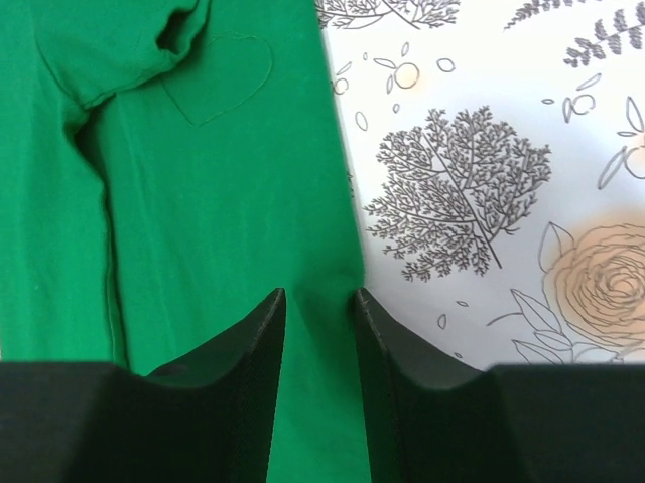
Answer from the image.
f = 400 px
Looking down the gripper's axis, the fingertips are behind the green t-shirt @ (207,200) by 4.8 cm.
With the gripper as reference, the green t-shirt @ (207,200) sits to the left.
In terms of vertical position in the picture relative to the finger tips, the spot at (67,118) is further up.
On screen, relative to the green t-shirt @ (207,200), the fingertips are lower.
